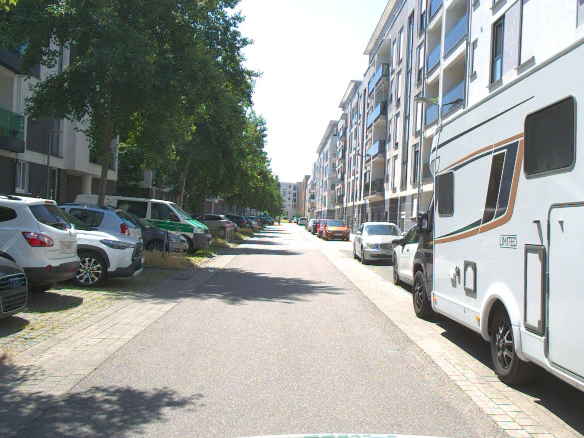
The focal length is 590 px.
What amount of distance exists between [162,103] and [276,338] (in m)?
10.5

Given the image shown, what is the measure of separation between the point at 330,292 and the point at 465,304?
5.57 metres

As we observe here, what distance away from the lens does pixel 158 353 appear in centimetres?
653

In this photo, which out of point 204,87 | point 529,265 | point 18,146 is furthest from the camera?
point 18,146

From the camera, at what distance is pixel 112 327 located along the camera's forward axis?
8.15 m

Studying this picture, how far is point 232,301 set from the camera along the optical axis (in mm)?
10749

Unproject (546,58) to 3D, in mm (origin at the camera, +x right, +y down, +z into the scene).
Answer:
(2066, -1242, 4681)

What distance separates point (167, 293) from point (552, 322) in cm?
851

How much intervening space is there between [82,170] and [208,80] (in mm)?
15225

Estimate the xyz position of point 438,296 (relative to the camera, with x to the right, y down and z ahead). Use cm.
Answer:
(198, 99, 785)

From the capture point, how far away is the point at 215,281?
13.8 metres

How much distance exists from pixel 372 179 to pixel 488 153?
4304 centimetres

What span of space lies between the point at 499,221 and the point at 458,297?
161 centimetres

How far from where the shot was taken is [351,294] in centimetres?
1201

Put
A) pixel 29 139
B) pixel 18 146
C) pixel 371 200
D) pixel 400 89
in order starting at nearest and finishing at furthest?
pixel 18 146 < pixel 29 139 < pixel 400 89 < pixel 371 200

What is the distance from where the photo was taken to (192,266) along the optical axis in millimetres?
18292

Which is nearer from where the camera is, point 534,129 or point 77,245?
point 534,129

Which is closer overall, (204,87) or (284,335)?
(284,335)

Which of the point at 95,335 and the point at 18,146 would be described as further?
the point at 18,146

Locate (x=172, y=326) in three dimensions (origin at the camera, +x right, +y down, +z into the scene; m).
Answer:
(-1.63, 1.40, 8.13)

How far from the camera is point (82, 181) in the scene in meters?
32.3

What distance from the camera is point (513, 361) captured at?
5535 mm

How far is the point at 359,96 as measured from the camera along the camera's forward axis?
210 ft
